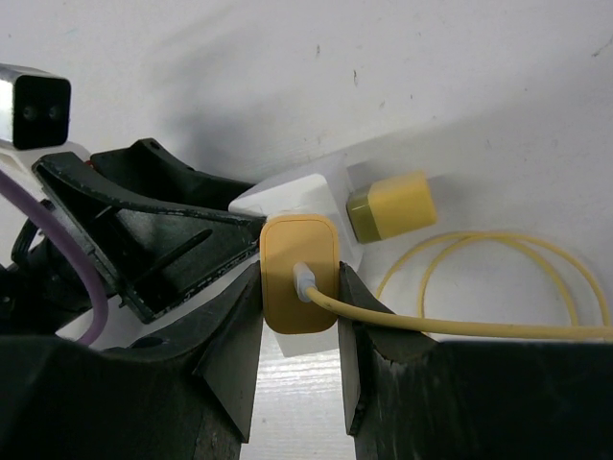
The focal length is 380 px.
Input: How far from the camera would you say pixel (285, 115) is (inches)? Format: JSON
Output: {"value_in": 11.3}
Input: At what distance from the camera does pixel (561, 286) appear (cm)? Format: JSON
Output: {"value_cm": 22.4}
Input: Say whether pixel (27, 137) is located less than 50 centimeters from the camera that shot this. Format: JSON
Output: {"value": true}
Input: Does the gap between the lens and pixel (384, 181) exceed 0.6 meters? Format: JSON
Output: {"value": false}
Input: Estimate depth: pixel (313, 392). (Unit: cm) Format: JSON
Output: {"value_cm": 27.8}
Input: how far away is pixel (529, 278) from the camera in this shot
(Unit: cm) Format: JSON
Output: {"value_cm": 23.0}
